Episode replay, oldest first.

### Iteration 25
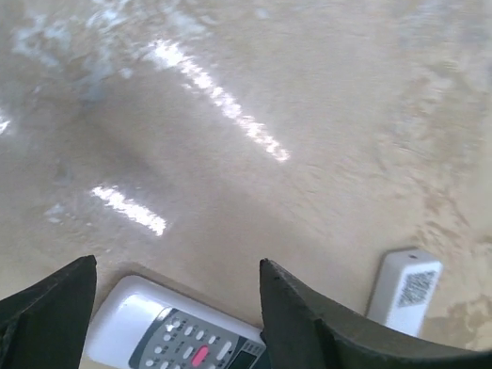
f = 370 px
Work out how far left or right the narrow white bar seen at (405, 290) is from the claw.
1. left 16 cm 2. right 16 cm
2
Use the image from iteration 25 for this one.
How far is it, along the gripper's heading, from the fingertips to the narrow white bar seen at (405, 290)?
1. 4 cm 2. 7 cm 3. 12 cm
1

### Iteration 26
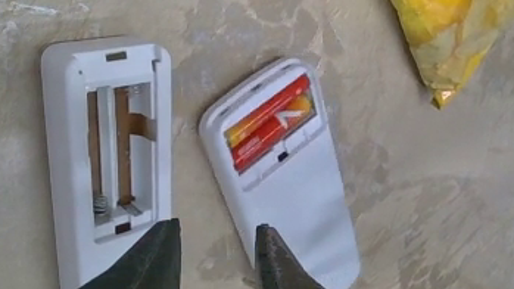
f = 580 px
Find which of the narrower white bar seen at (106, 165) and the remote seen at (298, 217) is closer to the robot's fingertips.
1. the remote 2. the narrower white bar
2
